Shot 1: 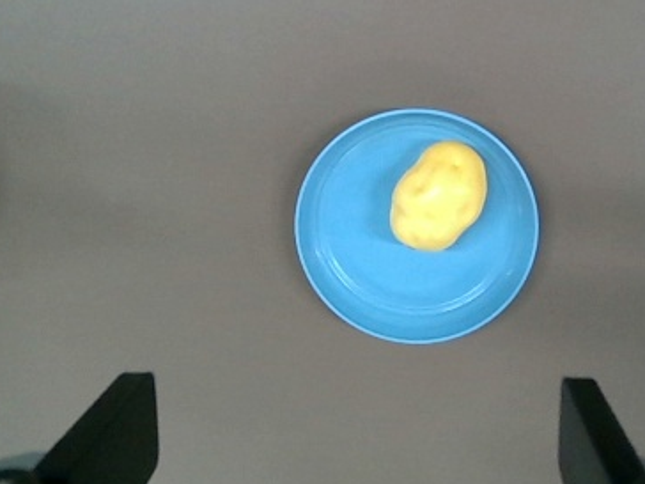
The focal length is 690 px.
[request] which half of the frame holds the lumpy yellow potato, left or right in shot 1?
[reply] Right.
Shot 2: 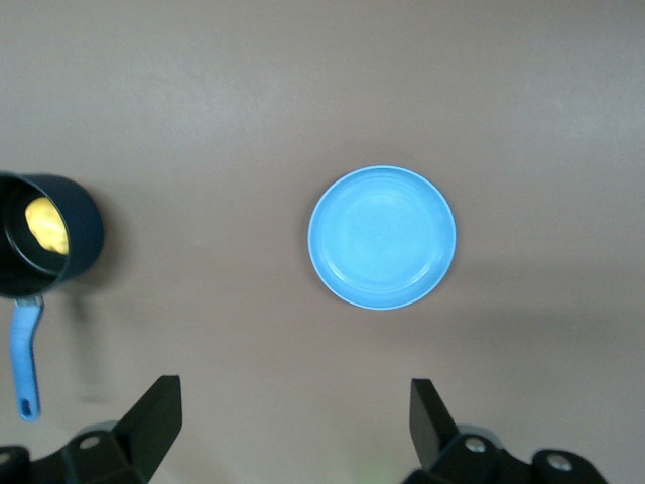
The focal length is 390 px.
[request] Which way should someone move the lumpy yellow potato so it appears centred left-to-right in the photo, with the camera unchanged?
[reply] Right.
